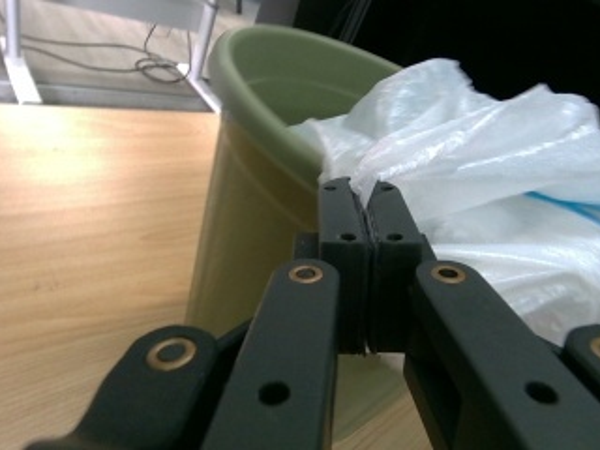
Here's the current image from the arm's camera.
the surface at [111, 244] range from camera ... 33.4 centimetres
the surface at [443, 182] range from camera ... 13.4 centimetres
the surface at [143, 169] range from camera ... 42.1 centimetres
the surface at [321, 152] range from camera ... 13.6 centimetres
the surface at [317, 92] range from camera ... 29.2 centimetres
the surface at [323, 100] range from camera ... 29.7 centimetres
